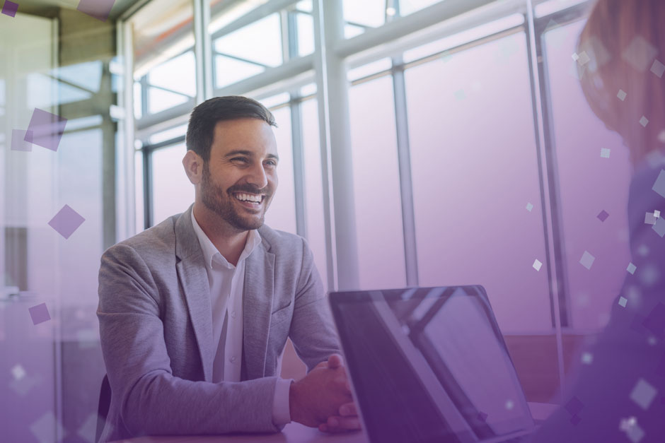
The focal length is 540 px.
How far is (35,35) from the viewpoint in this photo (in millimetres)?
3682

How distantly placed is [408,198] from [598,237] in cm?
135

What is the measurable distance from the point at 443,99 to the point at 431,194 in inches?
25.3

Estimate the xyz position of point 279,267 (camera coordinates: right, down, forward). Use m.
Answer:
(-0.16, 0.14, 1.63)

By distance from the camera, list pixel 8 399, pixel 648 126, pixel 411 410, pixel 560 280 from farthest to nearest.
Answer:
pixel 8 399
pixel 560 280
pixel 648 126
pixel 411 410

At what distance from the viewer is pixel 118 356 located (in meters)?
1.16

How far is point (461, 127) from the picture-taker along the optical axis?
11.3 ft

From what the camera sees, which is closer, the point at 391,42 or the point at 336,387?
the point at 336,387

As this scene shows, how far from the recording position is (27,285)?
339cm

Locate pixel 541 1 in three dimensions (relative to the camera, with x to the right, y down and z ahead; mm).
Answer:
(1045, -1103, 2676)

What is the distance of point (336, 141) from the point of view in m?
3.22

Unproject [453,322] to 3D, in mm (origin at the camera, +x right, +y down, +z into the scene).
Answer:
(187, 156, 824)

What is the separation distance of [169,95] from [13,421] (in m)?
2.52

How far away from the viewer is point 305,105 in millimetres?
4605

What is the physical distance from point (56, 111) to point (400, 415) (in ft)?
12.4

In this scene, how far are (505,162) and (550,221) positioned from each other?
1.86 feet

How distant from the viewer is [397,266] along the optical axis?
12.2 feet

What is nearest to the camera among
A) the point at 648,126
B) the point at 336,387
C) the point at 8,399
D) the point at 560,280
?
the point at 336,387

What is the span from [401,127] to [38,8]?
8.78 feet

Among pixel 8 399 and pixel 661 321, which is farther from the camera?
pixel 8 399

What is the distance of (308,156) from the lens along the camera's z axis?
474 cm

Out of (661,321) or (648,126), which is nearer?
(661,321)

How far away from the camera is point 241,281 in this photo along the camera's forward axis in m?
1.60
